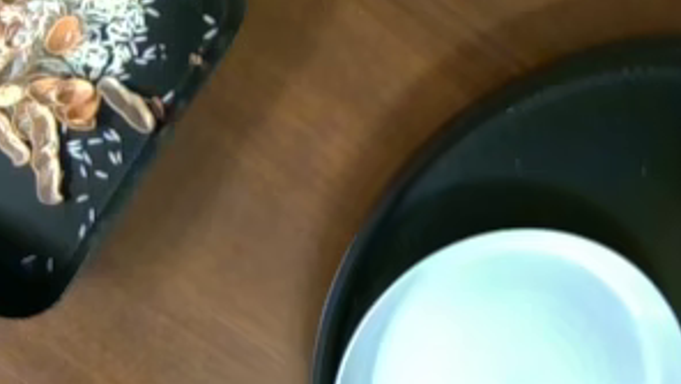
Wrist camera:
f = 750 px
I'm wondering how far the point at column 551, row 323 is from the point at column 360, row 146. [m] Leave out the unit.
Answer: 0.137
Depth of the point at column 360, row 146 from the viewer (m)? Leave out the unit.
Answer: 0.373
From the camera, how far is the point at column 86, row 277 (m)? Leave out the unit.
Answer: 0.373
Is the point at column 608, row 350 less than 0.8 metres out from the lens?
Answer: yep
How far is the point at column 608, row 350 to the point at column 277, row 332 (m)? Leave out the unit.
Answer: 0.174
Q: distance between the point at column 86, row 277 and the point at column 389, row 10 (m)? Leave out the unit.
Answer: 0.198
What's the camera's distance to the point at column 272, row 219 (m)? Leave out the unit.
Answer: 0.376
